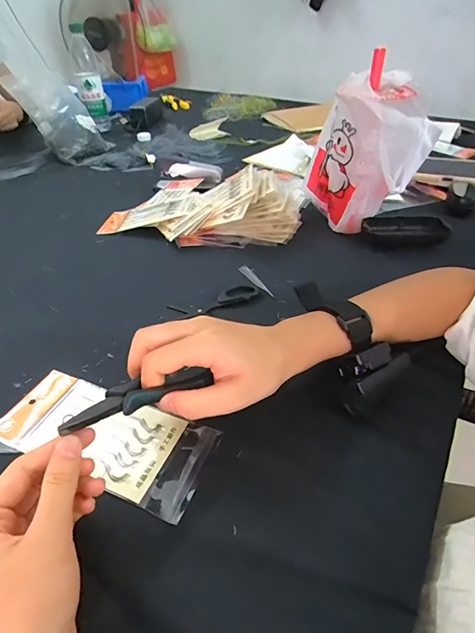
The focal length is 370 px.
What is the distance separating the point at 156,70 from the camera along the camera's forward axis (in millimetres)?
2194

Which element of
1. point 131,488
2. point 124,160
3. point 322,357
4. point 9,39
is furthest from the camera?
point 9,39

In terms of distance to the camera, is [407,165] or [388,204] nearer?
[407,165]

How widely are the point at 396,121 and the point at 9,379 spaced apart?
1.570ft

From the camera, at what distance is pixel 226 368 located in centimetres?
25.3

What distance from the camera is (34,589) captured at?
0.169 meters

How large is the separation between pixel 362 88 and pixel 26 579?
1.666 feet

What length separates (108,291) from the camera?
439 mm

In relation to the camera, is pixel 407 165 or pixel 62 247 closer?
pixel 407 165

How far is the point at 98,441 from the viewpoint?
28.8cm

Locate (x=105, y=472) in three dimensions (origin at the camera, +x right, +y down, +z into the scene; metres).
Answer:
(-0.096, 0.113, 0.266)

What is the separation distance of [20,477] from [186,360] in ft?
0.381

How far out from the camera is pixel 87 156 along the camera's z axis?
795mm

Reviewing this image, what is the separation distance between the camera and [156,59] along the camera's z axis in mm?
2155

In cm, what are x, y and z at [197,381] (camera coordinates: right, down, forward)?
(-2.9, 4.7, 26.3)

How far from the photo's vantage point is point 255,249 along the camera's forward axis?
50.9 centimetres

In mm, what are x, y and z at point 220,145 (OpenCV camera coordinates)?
(-40, -399, 857)

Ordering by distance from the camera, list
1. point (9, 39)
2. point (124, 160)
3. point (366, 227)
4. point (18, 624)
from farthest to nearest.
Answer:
point (9, 39) > point (124, 160) > point (366, 227) > point (18, 624)

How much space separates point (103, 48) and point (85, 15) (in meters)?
0.130

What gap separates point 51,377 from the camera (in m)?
0.338

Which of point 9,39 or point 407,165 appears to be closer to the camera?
point 407,165

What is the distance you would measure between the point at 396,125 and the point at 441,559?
40.9cm

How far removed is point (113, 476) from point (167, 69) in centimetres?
253.3
